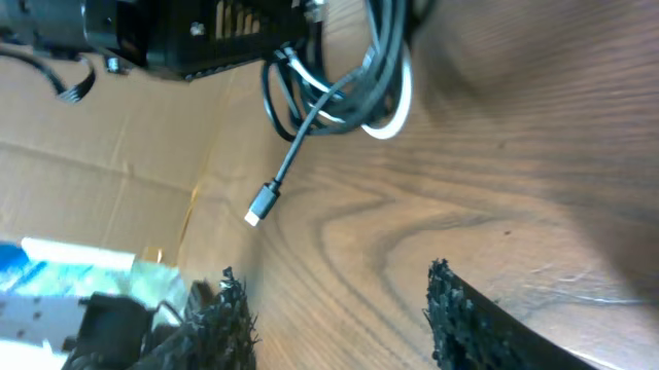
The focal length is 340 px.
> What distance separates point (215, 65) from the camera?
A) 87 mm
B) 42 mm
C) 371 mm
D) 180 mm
D
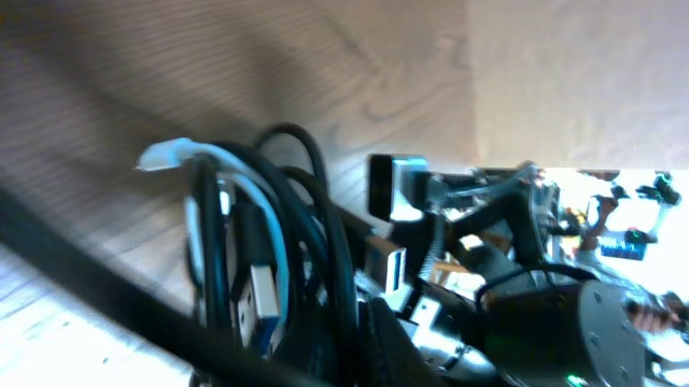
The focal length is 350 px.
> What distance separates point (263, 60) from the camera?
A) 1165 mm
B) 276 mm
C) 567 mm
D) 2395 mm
B
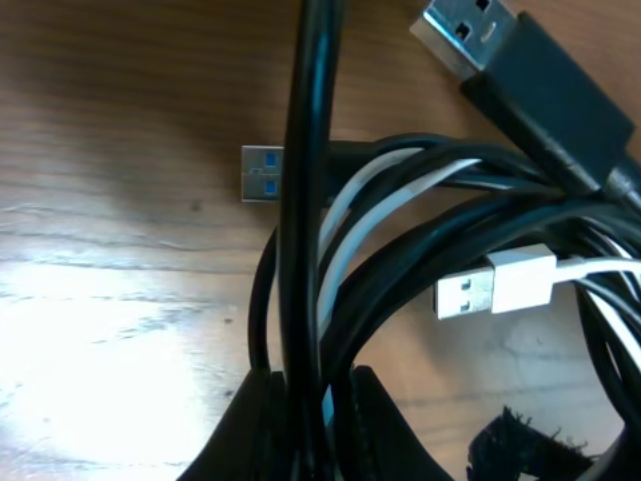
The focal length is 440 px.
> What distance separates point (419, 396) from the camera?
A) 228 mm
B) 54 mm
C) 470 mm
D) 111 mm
A
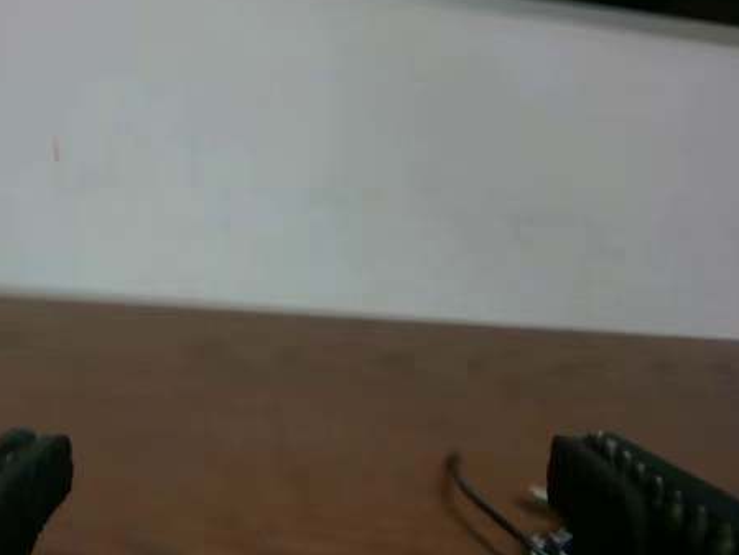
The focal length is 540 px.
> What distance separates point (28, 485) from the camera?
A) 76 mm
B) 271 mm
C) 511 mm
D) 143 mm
A
